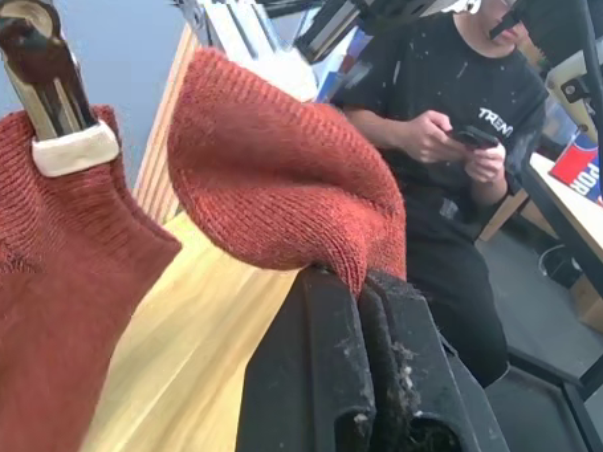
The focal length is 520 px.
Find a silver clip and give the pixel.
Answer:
(43,68)

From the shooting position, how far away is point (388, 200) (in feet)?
0.34

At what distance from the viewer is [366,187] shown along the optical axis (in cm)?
10.1

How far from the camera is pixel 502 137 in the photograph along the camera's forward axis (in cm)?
99.4

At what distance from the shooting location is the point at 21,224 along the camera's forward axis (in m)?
0.14

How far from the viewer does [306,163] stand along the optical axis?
0.317ft

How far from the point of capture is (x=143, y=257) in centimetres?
18.1

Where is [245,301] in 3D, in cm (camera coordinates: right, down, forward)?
(-5.2, 7.0, 48.3)

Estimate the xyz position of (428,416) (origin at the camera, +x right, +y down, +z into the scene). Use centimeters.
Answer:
(1.5, 2.2, 6.0)

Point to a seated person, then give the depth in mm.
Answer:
(447,131), 947 mm

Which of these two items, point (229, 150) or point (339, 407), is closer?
point (339, 407)

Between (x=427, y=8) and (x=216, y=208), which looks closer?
(x=216, y=208)

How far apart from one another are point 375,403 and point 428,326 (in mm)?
16

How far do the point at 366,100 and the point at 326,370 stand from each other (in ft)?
3.20

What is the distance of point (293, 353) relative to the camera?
6.8cm

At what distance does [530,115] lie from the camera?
0.99m

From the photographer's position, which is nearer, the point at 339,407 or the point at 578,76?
the point at 339,407

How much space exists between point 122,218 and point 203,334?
0.920ft

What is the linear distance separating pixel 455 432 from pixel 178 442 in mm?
314
